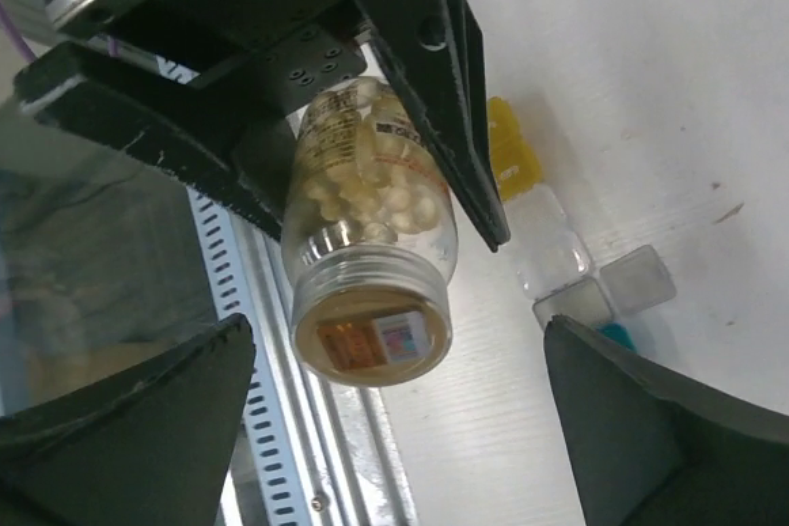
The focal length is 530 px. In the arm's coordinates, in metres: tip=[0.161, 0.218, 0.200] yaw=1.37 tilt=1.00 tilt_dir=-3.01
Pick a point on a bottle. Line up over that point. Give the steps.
Bottle: pixel (368, 220)
Going straight down, the gripper lands at: (400, 324)
Offset right in the picture ≈ 0.002 m
Offset up in the picture ≈ 0.027 m
Picture right, in the arm's axes = (cos(yaw), sin(yaw)) = (cos(1.37), sin(1.37)) = (0.199, 0.980)
Picture up, in the arm's axes = (-sin(yaw), cos(yaw)) = (-0.980, 0.199)
Move = offset right × picture right + offset up × picture up = 0.002 × (0.199, 0.980) + 0.027 × (-0.980, 0.199) = (-0.026, 0.007) m
New position = tip + move = (0.161, 0.218) + (-0.026, 0.007) = (0.135, 0.225) m
Length of the move = √((-0.026)² + 0.007²) = 0.027 m
Lined up before moving (within 0.02 m)? 0.027 ≥ 0.02, so no
